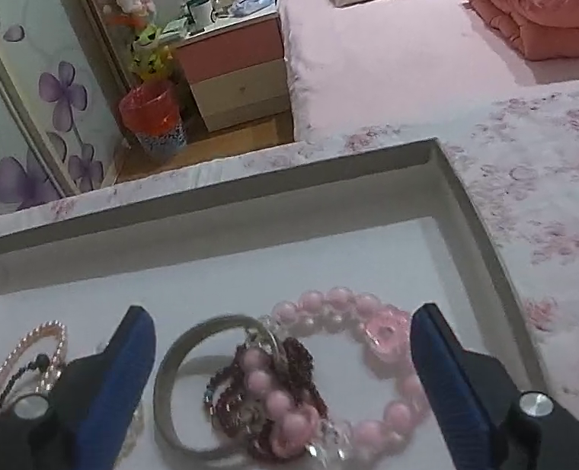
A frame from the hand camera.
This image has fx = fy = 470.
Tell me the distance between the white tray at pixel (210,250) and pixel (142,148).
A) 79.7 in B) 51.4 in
A
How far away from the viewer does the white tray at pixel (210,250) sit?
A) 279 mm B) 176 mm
A
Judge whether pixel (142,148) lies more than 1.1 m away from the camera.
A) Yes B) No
A
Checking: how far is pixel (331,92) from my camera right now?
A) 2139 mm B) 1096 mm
B
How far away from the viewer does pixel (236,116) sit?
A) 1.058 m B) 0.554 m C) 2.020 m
C
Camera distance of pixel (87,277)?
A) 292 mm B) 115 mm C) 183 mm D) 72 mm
A
